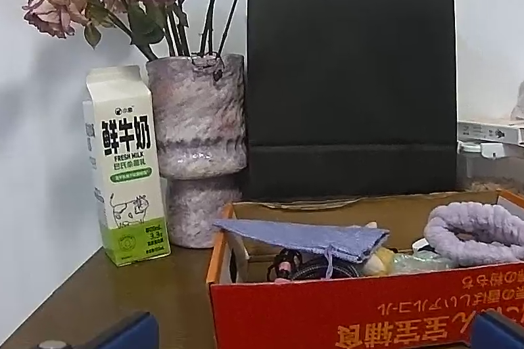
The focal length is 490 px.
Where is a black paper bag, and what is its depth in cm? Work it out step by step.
Position in the image: (352, 92)
Edge pixels: (244, 91), (456, 87)
Span in the image = √((456 - 244)² + (91 - 87)²) = 212 px
True span ≈ 25.6 cm
Depth = focal length × true span / span in the image = 490 × 25.6 / 212 = 59.2 cm
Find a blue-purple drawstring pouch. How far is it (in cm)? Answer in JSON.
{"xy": [306, 236], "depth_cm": 43.0}
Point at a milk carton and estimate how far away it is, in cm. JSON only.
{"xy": [128, 164], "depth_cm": 54.3}
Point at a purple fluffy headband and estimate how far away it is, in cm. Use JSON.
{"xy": [476, 233], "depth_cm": 40.4}
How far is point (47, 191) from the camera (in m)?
0.713
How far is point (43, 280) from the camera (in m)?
0.748
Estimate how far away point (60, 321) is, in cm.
41.7
